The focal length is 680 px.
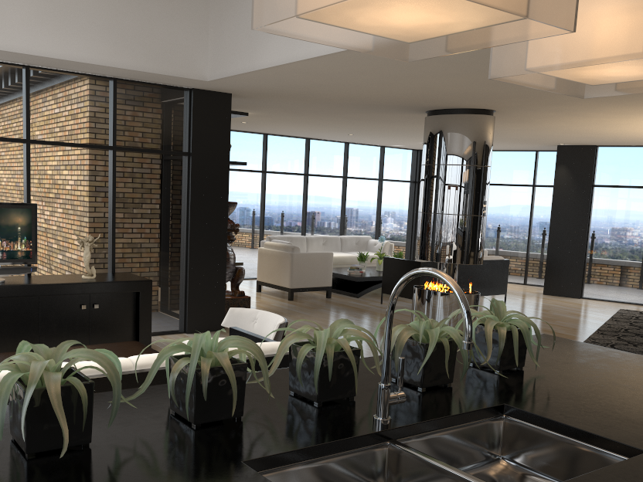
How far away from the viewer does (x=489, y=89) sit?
22.3 feet

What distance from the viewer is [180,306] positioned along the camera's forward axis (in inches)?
305

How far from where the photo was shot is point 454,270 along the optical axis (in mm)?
8582

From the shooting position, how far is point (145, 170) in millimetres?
7370

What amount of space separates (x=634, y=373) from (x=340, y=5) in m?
1.69

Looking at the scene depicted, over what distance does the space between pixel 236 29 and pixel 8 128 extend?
237 cm

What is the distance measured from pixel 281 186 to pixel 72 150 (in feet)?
21.6

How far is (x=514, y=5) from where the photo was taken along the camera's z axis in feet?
4.89

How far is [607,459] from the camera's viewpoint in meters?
1.72

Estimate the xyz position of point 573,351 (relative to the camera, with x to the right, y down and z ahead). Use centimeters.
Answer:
(101, 45, 275)

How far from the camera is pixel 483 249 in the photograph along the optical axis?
27.6ft

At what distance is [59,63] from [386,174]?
9.31 metres

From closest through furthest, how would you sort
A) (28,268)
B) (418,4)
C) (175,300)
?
1. (418,4)
2. (28,268)
3. (175,300)

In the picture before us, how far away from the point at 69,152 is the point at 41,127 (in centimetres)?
35

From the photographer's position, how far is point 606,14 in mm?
1960

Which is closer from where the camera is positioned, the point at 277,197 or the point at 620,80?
the point at 620,80

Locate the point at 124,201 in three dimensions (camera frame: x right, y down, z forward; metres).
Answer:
(-2.10, -0.41, 7.25)

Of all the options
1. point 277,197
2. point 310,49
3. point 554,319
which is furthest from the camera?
point 277,197

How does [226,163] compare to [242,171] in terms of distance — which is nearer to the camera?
[226,163]

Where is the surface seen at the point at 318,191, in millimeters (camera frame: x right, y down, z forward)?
(-59, -989, 13776)

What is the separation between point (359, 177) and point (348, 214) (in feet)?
2.66

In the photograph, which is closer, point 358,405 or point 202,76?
point 358,405

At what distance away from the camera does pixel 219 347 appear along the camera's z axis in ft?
5.75
